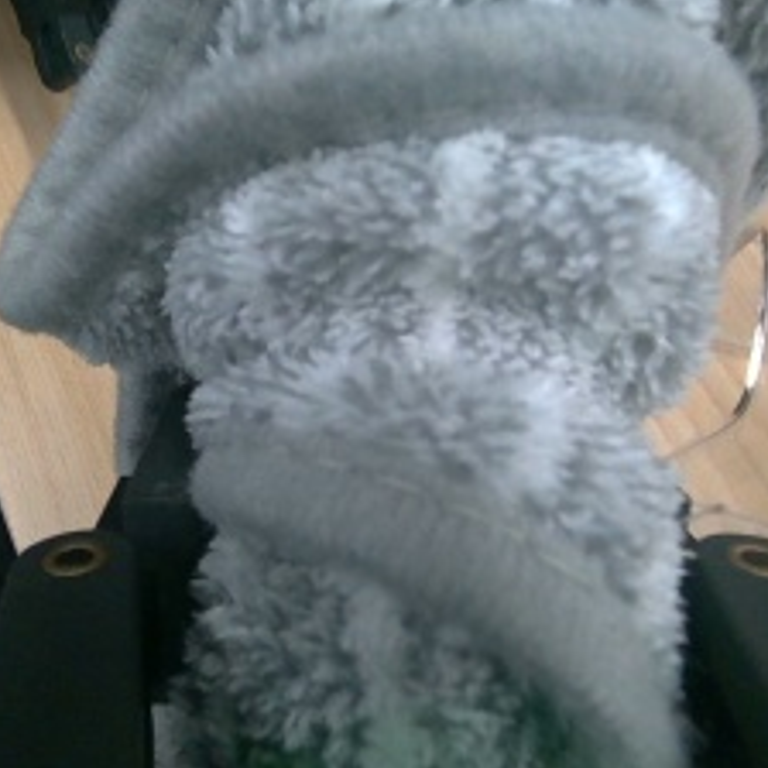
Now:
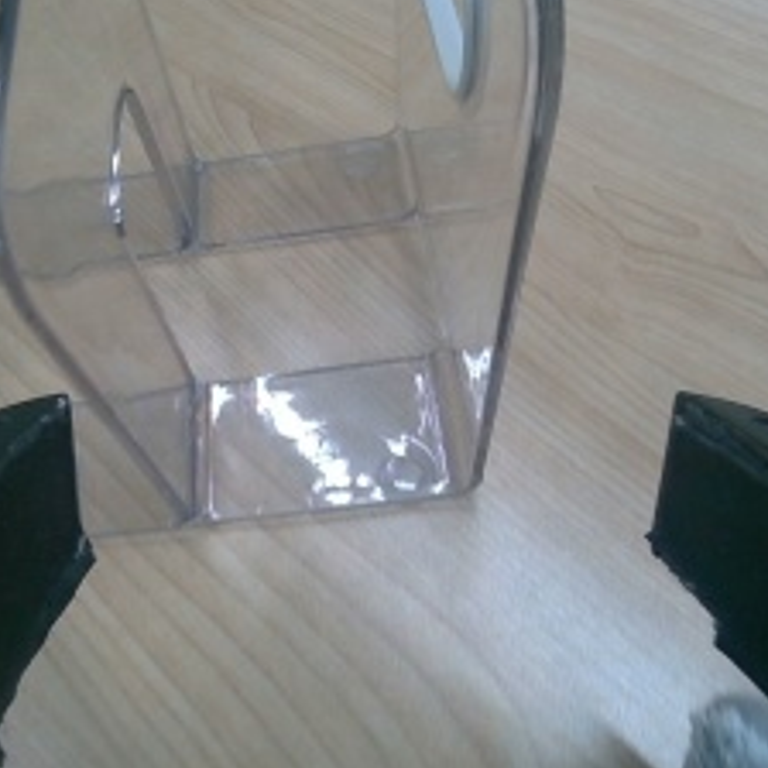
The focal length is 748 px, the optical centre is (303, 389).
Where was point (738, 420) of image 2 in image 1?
on the gripper
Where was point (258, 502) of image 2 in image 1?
out of view
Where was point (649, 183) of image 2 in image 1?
out of view
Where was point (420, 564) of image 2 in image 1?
out of view
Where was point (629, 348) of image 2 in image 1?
out of view
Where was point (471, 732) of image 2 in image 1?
out of view
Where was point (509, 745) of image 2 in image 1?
out of view
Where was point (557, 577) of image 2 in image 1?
out of view
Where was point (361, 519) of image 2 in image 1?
out of view
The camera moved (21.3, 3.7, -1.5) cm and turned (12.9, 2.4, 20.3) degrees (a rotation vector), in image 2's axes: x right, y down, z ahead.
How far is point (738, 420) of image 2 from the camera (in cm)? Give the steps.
Match in image 1: it moves with the camera, so can't triangulate
Depth ≈ 8.5 cm
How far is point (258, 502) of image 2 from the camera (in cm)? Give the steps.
Match in image 1: out of view, so can't triangulate
Depth ≈ 21.4 cm
